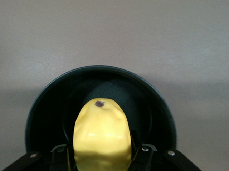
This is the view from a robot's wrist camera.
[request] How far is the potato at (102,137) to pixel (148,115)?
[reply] 14.3 cm
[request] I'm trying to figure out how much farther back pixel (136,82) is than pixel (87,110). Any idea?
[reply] 4.6 cm
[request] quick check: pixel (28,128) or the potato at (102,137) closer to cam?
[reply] the potato at (102,137)
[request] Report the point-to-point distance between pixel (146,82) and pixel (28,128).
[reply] 14.4 cm
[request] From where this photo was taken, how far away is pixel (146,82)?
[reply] 14.9 cm
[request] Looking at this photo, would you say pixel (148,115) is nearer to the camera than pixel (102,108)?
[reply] no
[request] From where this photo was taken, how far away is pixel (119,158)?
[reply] 10.6 cm
